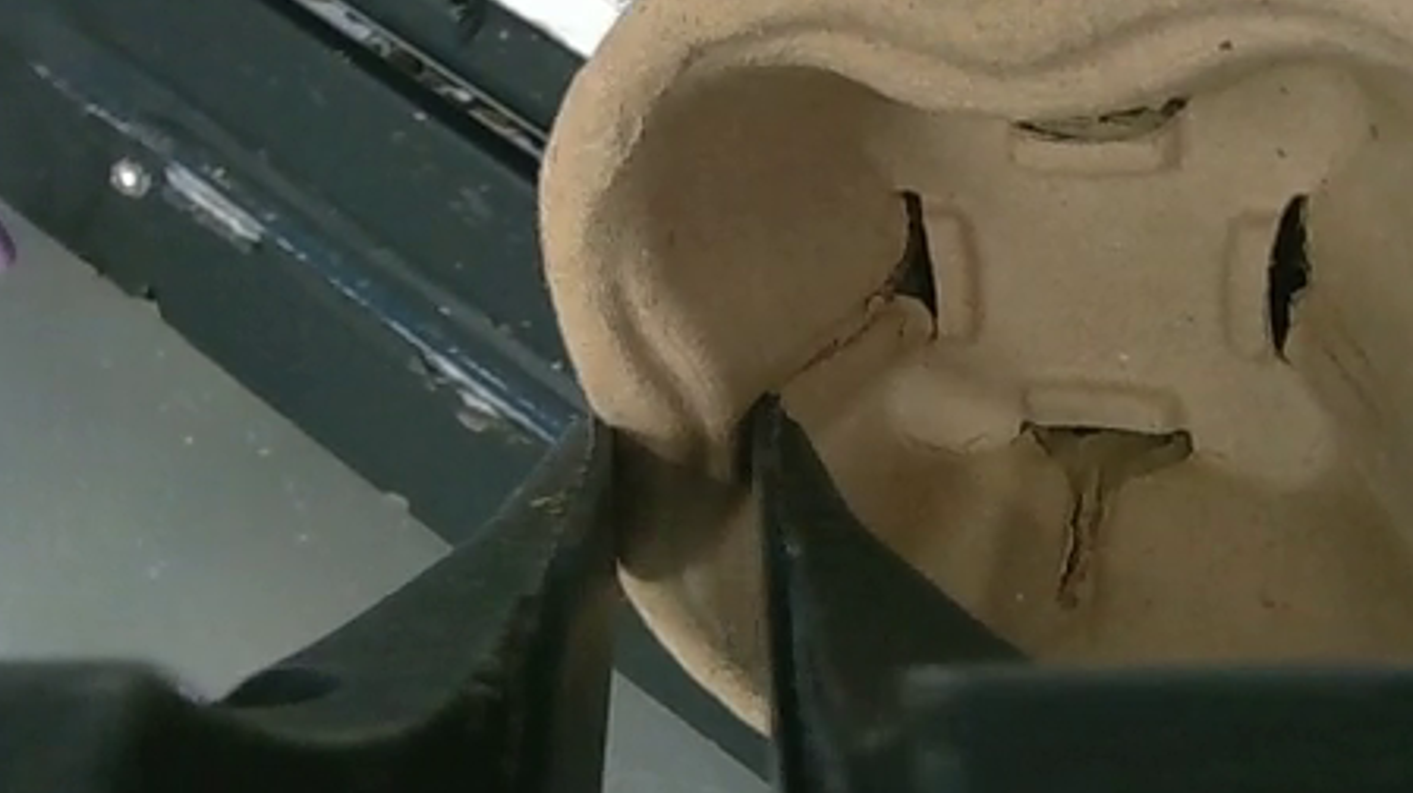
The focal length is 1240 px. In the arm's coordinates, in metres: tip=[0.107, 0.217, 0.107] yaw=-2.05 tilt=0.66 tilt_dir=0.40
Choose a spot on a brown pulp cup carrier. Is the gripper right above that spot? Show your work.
Brown pulp cup carrier: pixel (1219, 228)
Going straight down, the gripper lands at: (974, 177)
Offset right in the picture ≈ 0.047 m
Offset up in the picture ≈ 0.014 m (measured parallel to the ground, though from here the point appears below the landing spot)
Picture right, in the arm's axes = (cos(yaw), sin(yaw)) = (cos(-2.05), sin(-2.05)) = (-0.461, -0.887)
Picture up, in the arm's axes = (-sin(yaw), cos(yaw)) = (0.887, -0.461)
Move = offset right × picture right + offset up × picture up = 0.047 × (-0.461, -0.887) + 0.014 × (0.887, -0.461) = (-0.009, -0.048) m
New position = tip + move = (0.107, 0.217) + (-0.009, -0.048) = (0.098, 0.169) m
Distance to move = √((-0.009)² + (-0.048)²) = 0.049 m
Lined up (within 0.02 m)? 0.049 ≥ 0.02, so no
